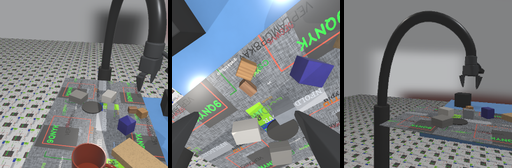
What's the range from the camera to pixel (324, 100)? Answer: 27.7 cm.
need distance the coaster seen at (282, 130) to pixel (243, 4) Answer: 31.4 cm.
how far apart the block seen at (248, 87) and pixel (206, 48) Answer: 11.4 cm.
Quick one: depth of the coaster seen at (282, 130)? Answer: 30.7 cm.
